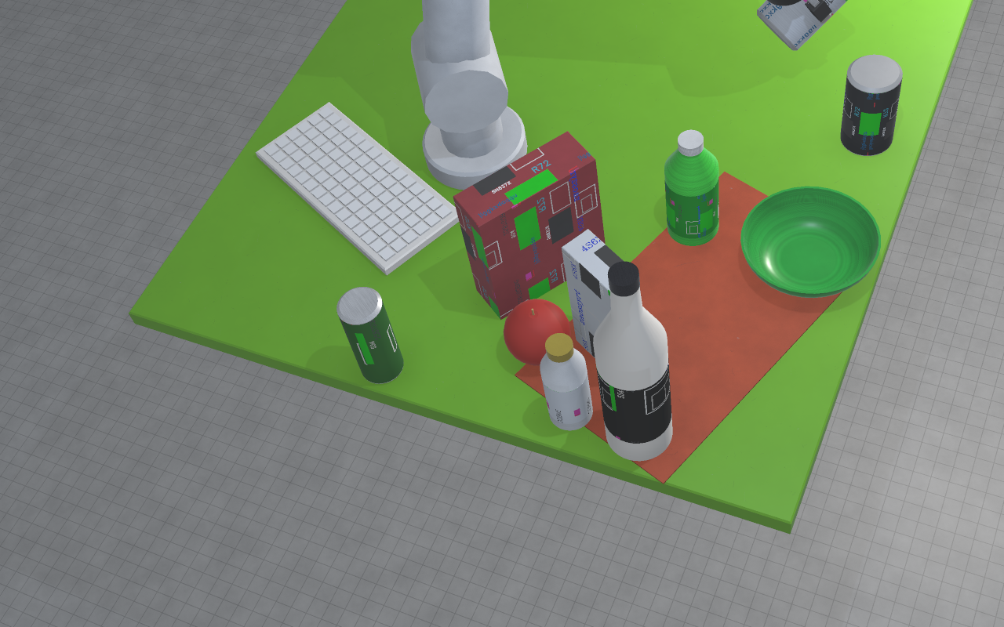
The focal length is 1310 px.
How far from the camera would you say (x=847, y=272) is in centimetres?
157.1

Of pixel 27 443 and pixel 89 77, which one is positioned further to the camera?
pixel 89 77

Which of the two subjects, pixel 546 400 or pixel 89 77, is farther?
pixel 89 77

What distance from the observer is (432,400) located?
1.557 meters

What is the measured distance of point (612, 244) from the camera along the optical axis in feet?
5.432

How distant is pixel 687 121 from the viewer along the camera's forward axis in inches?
69.32

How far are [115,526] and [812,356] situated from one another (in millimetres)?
1603

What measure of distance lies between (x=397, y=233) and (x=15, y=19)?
232.7 centimetres

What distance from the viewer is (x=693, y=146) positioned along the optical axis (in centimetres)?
151.7

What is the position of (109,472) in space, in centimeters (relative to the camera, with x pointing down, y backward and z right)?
(32.6, -267.0, -80.3)

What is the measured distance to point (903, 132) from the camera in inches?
66.88

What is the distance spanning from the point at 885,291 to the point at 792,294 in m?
1.224

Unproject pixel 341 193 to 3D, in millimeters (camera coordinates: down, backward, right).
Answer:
(-160, -1746, -214)

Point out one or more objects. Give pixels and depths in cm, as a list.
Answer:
- keyboard (359, 187): 174.8 cm
- bowl (810, 241): 160.9 cm

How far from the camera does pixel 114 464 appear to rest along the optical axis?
268.1 cm

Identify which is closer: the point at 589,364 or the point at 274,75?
the point at 589,364

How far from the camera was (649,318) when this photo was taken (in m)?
1.309

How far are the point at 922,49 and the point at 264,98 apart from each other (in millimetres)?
1885
